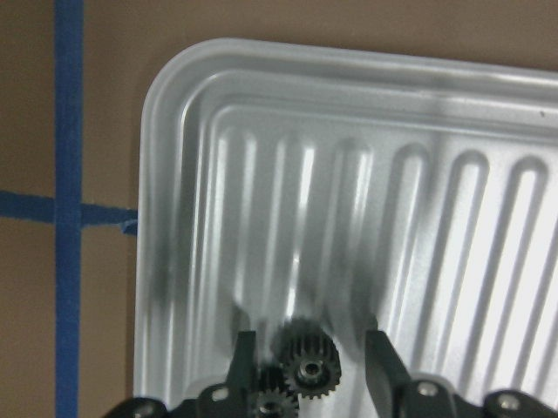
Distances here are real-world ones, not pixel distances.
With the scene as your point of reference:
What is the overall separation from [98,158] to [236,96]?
0.055 m

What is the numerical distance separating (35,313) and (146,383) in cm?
5.3

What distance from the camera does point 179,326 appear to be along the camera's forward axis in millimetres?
158

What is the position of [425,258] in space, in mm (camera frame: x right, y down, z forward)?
(53, 18, 149)

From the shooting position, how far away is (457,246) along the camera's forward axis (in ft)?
0.483

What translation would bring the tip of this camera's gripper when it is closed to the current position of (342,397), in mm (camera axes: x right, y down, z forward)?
(13, 18, 2)

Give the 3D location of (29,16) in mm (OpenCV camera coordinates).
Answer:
(-85, -66, 137)

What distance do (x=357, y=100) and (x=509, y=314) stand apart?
3.88 inches

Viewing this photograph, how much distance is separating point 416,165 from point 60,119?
0.415ft

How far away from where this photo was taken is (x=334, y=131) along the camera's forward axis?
0.460ft

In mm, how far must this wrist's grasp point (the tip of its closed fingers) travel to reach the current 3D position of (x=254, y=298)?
33

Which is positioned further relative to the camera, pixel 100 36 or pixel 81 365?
pixel 81 365

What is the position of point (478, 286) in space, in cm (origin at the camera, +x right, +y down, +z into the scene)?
(7.3, 2.9, 15.0)

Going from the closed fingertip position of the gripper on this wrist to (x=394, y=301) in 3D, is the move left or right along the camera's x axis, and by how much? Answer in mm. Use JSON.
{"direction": "right", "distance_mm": 31}

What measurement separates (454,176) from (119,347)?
14.4 cm

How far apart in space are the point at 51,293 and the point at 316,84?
129 mm

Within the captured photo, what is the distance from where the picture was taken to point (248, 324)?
15.7 cm

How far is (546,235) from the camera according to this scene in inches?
5.71

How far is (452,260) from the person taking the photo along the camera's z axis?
5.85 inches

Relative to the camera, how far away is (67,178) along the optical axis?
0.487 ft

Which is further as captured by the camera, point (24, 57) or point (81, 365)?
point (81, 365)

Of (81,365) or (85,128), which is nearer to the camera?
(85,128)

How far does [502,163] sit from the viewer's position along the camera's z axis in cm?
14.0

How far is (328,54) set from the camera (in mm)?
126
